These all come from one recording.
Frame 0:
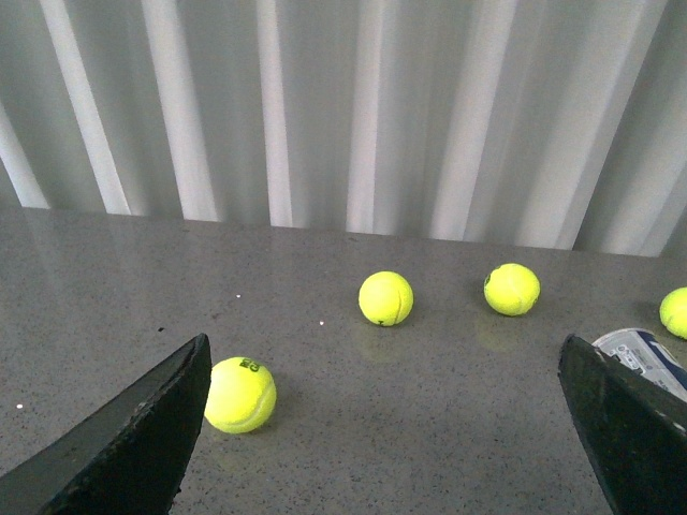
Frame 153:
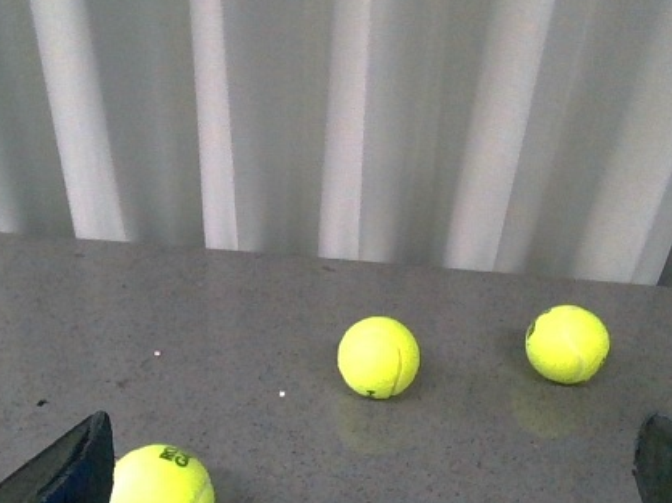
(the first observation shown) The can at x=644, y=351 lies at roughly 39.6 cm from the camera.
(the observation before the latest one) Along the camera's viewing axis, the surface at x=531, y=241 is 73.8 cm out.
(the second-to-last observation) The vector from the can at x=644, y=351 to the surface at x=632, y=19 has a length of 43.2 cm.
